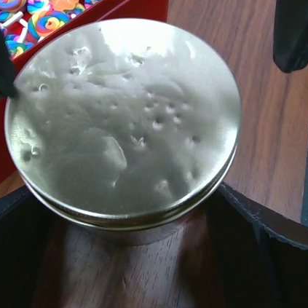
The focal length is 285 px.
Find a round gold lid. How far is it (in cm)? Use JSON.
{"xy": [123, 119], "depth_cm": 9.3}
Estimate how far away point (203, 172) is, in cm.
8.4
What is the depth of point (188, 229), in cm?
14.0
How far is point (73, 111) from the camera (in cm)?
9.4
